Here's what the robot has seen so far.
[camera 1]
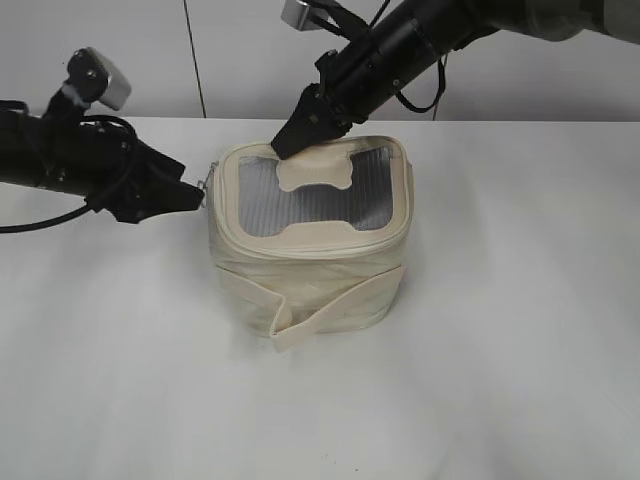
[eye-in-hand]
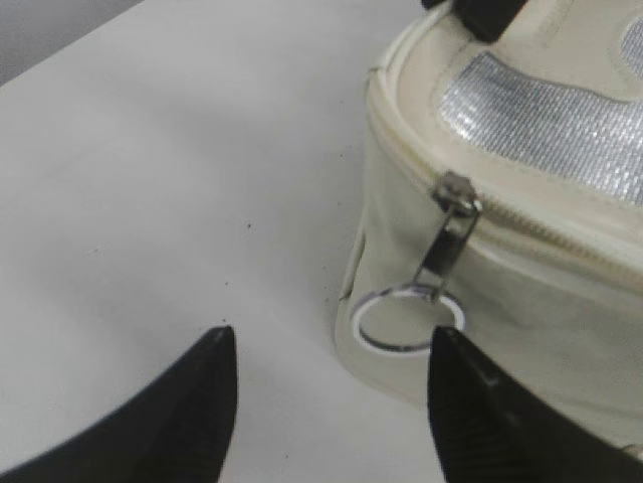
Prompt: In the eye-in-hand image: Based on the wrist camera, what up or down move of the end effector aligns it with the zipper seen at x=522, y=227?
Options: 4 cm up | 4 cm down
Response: 4 cm up

